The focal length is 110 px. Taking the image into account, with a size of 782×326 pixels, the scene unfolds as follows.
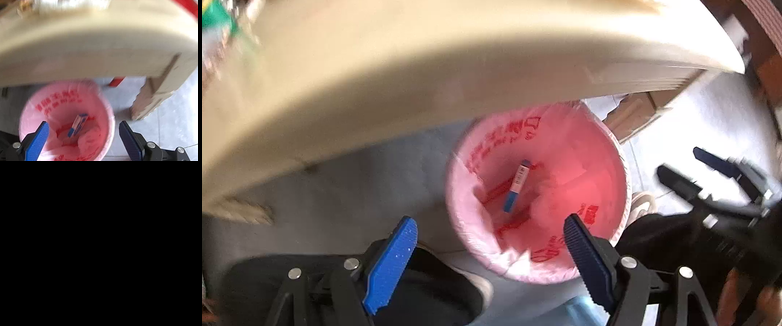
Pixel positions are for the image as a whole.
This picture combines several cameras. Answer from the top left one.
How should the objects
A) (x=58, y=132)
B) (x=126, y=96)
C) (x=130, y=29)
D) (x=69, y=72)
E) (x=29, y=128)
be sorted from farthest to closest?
1. (x=126, y=96)
2. (x=58, y=132)
3. (x=29, y=128)
4. (x=69, y=72)
5. (x=130, y=29)

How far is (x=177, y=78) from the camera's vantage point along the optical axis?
0.189 m

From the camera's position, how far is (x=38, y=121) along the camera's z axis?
301 millimetres

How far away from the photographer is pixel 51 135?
342 mm

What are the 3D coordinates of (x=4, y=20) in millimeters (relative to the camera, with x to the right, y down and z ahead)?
(-284, -207, 223)

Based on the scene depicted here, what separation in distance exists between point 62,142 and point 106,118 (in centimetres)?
27.7

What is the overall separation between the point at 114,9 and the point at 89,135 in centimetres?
40.8

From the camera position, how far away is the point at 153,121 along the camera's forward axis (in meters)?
0.478

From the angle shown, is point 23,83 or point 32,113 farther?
point 32,113

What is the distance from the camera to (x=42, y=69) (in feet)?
0.500

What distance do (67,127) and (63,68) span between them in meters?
0.374

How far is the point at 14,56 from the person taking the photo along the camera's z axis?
0.119 meters

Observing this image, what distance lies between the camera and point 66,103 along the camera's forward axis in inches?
15.05

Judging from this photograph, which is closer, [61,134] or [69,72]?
[69,72]

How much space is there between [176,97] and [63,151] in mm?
623

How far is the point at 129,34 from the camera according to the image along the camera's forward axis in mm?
108

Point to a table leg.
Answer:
(153,101)

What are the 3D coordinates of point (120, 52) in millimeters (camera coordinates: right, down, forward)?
(27, -34, 133)
